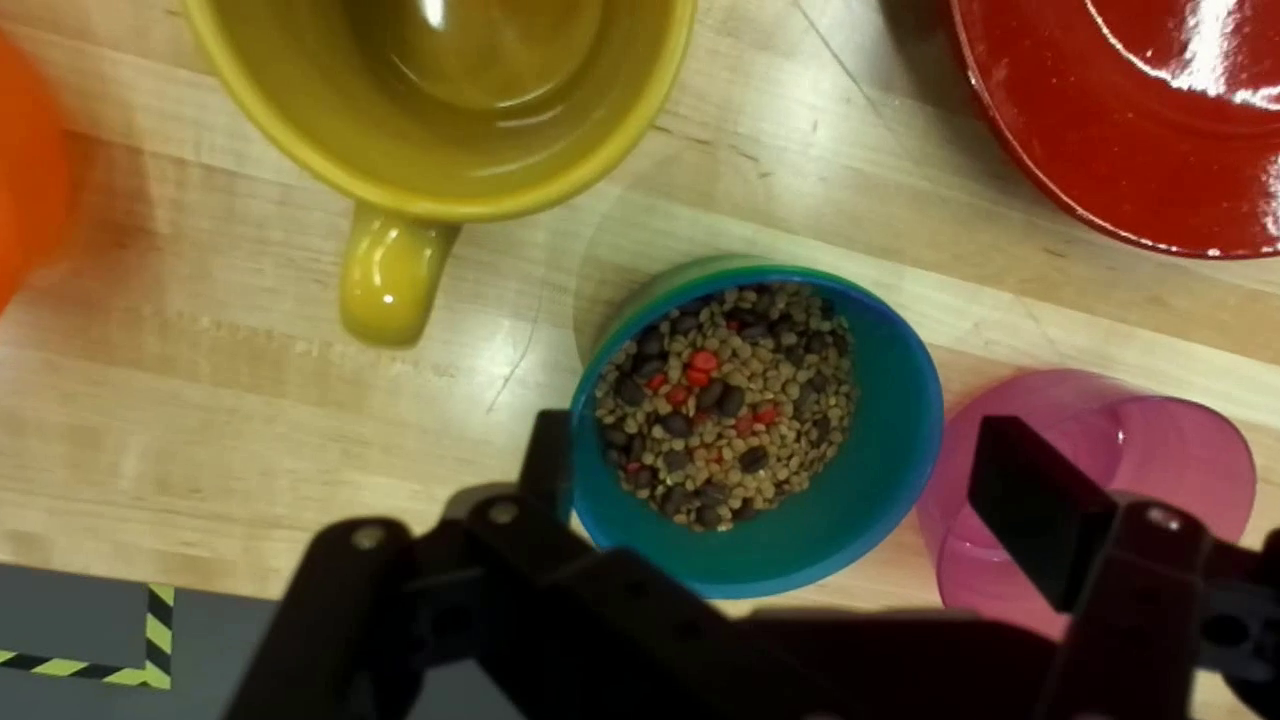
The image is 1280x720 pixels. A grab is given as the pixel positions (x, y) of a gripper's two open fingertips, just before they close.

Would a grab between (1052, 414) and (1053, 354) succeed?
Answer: Yes

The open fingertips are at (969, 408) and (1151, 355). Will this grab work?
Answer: No

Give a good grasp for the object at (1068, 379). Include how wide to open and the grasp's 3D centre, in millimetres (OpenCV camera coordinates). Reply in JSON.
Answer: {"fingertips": [[1024, 336], [1044, 439]], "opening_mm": 51, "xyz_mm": [154, 12, 286]}

